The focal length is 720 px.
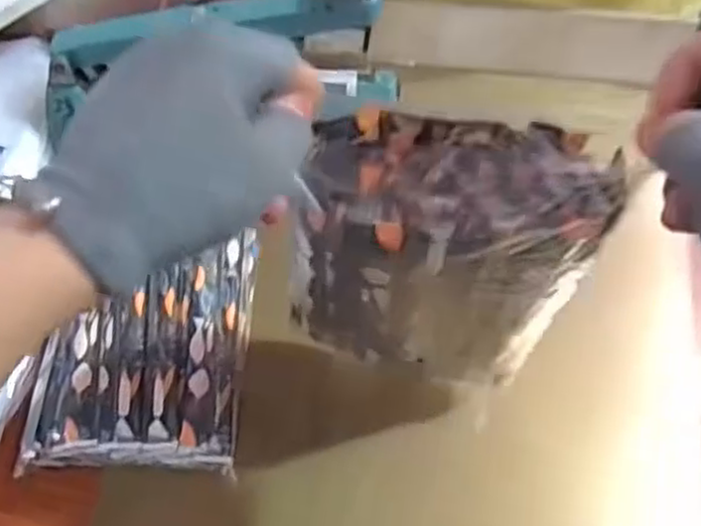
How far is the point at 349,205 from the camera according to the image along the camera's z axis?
0.302 metres

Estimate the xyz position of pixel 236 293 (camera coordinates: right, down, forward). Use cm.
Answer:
(-8.8, 2.3, 54.4)

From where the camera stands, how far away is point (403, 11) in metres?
0.690

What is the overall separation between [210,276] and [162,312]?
0.151ft

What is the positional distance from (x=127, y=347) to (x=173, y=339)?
3.3 cm

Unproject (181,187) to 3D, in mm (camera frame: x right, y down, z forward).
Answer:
(-55, -25, 229)

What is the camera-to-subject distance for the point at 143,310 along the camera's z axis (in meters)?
0.521

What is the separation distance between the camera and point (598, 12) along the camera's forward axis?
0.671m

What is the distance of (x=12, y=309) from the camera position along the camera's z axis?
22.0cm

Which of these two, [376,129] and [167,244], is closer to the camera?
[167,244]

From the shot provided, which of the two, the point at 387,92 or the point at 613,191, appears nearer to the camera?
the point at 613,191

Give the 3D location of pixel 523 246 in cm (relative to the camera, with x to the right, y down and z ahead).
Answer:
(6.8, -0.7, 31.0)

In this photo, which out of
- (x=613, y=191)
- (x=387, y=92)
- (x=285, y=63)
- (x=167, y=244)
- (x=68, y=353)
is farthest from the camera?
(x=387, y=92)

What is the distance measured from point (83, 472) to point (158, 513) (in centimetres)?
8.9

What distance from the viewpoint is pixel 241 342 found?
54.6cm

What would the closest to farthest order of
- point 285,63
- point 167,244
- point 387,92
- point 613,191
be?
point 167,244 → point 285,63 → point 613,191 → point 387,92

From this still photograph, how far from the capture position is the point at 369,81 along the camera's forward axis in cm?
59.7

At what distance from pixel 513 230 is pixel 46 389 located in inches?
14.42

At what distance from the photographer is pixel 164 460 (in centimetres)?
47.7

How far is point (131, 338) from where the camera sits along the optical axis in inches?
19.98

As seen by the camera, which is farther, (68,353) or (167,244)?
(68,353)

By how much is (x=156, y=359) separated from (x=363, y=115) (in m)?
0.267

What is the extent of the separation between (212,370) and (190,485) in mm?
82
